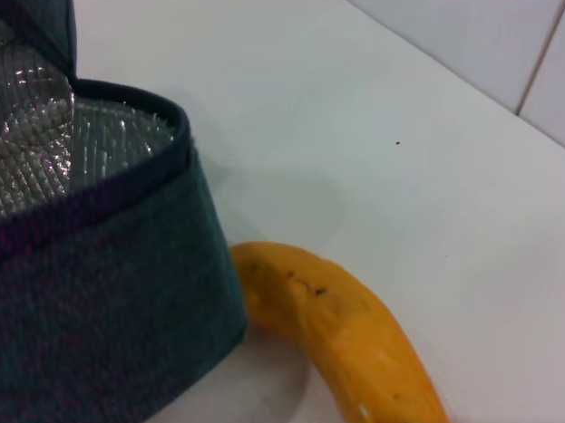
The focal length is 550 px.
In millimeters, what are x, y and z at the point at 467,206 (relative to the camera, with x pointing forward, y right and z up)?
(301, 102, 3)

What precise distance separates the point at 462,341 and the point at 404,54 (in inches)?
8.98

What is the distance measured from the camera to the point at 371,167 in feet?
1.041

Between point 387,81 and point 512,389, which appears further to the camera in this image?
point 387,81

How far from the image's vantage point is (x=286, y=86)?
0.364 metres

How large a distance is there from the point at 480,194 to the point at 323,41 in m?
0.170

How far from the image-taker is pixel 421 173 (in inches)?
12.45

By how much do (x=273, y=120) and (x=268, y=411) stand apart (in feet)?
0.601

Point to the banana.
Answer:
(345, 334)

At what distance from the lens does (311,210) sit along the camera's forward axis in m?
0.292

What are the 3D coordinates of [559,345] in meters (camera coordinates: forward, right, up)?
(0.247, 0.124, -0.060)

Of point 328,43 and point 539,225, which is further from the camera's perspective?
point 328,43

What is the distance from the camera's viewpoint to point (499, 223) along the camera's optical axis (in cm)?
29.4

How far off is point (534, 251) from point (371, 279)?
0.090 meters

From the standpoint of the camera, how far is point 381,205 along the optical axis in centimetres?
29.8

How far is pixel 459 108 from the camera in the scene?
359 millimetres

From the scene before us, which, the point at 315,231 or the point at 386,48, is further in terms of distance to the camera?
the point at 386,48

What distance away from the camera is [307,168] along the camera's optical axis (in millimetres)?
314
